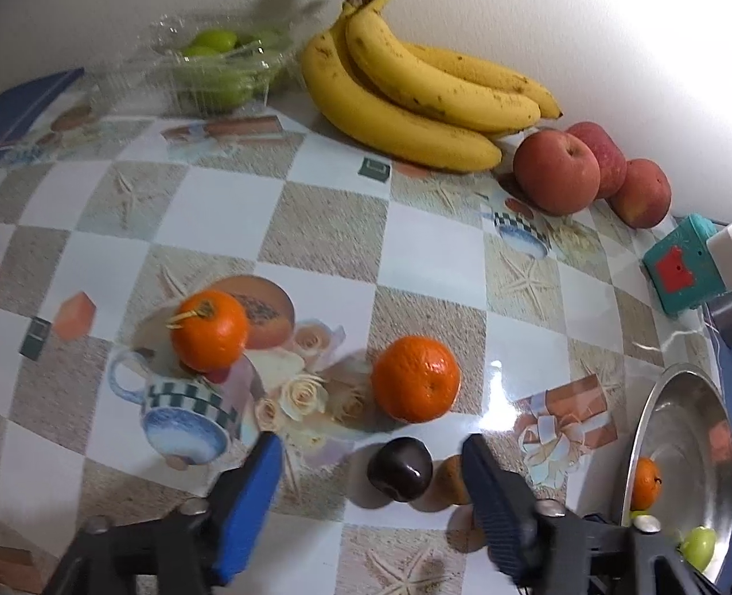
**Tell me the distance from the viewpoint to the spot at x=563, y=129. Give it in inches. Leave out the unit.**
12.7

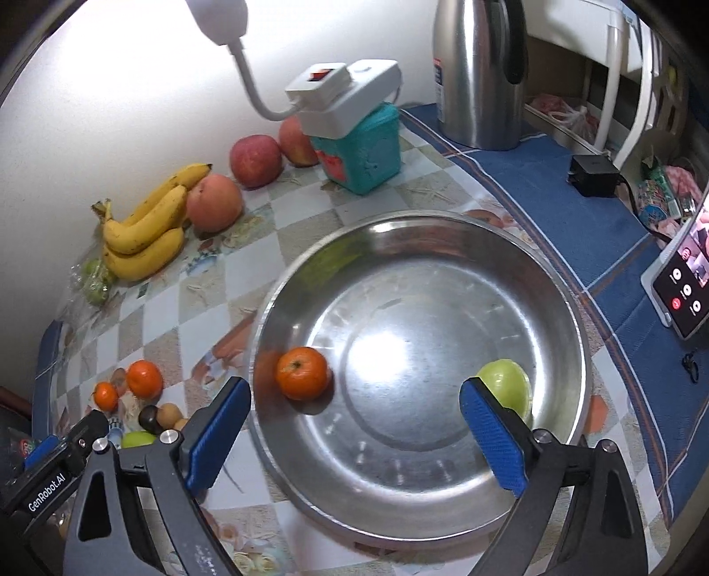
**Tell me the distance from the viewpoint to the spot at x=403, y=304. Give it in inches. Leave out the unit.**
8.2

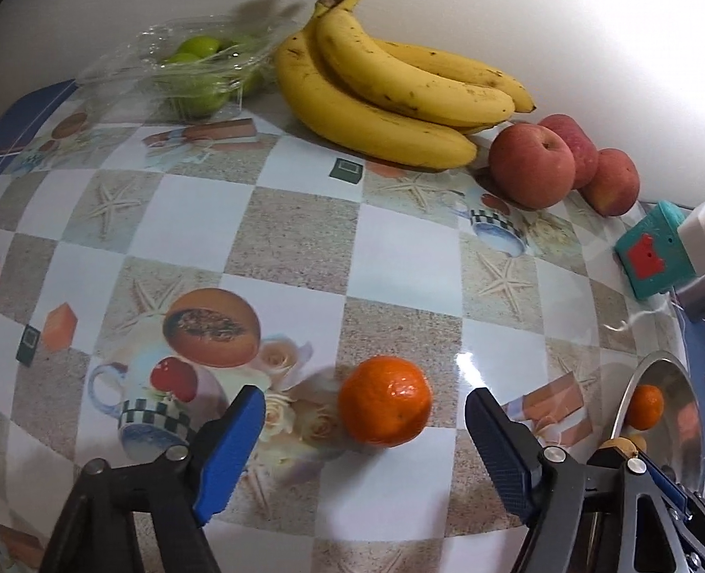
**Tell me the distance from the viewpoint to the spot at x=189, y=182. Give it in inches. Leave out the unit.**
7.0

